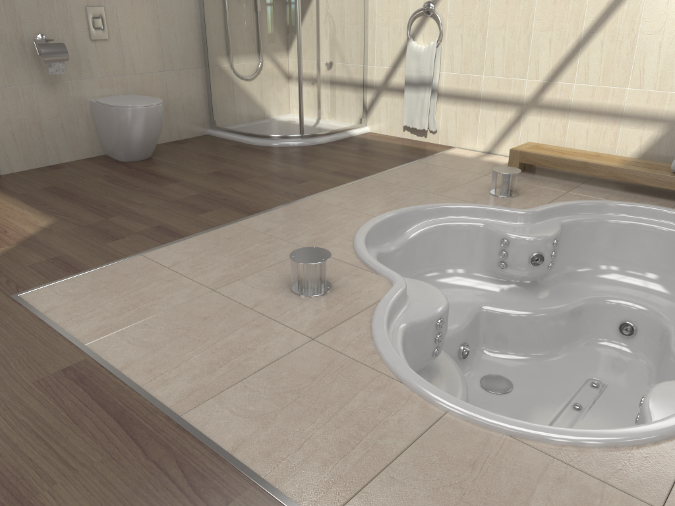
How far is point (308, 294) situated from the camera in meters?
2.08

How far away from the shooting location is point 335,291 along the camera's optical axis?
2.11 meters

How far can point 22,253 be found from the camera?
2.44m

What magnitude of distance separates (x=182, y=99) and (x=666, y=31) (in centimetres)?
314

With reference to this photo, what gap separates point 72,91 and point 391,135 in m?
2.25

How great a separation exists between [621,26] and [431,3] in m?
1.25

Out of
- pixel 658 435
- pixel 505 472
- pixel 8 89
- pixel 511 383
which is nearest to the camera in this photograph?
pixel 505 472

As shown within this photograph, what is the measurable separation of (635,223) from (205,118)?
311 centimetres

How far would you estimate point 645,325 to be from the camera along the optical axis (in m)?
2.82

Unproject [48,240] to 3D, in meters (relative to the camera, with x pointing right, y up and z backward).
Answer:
(-1.27, 0.05, -2.57)

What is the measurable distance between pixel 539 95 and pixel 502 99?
0.82 feet

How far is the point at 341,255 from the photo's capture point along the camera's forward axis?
2.41m

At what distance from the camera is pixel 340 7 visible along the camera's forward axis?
407cm

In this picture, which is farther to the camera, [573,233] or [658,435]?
[573,233]

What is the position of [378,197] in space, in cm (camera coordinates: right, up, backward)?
(22, 30, -312)

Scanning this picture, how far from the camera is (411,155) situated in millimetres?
3931

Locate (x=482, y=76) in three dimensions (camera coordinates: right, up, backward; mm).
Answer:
(955, 1164, -3858)

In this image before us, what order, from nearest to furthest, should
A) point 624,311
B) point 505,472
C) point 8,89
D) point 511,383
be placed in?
point 505,472, point 511,383, point 624,311, point 8,89

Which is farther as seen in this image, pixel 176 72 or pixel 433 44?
pixel 176 72

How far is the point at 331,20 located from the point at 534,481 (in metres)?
3.50

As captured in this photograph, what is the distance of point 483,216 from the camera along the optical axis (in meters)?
2.92

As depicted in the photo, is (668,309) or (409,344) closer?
(409,344)

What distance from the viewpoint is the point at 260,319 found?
1934 millimetres
